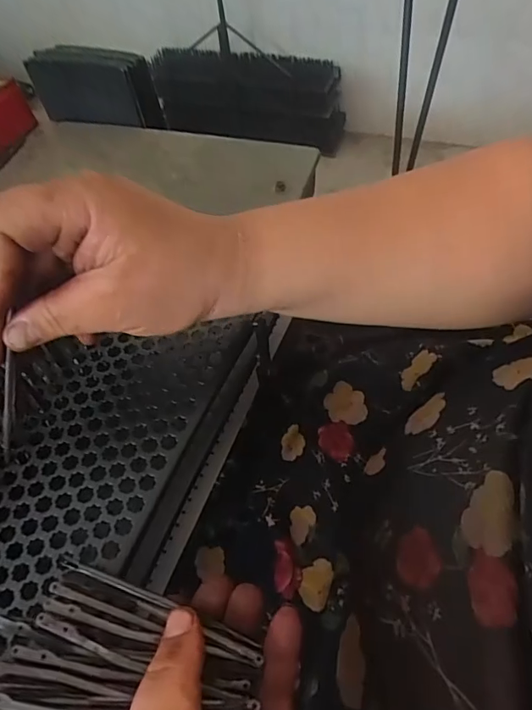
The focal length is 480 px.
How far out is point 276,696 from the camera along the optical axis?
20.0 cm

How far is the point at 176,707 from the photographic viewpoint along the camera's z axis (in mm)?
170

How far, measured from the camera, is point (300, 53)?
51.30 inches

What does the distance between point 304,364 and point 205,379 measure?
13.8 cm

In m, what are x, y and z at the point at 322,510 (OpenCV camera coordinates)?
(0.042, 0.115, 0.355)

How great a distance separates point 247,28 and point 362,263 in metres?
1.311

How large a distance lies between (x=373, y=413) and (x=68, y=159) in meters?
0.467

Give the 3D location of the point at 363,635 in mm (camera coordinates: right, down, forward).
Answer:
(53, 151, 257)

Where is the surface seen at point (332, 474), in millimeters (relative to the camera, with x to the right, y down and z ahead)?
(50, 91, 362)

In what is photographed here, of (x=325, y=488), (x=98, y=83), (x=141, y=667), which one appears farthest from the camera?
(x=98, y=83)

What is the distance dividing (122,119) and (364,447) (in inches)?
19.89

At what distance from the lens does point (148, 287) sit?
213mm

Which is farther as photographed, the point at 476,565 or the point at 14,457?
the point at 14,457

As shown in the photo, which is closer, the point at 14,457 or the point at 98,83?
the point at 14,457

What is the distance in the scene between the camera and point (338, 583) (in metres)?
0.312

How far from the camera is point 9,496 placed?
0.248 meters

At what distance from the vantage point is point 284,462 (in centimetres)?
36.7

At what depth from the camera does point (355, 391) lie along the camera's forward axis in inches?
15.12

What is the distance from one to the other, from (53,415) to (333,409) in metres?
0.206

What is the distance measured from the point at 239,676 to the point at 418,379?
0.246 metres

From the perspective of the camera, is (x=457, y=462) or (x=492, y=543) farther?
(x=457, y=462)

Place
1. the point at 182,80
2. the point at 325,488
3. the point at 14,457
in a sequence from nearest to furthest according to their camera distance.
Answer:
the point at 14,457
the point at 325,488
the point at 182,80

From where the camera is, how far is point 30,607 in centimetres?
21.9
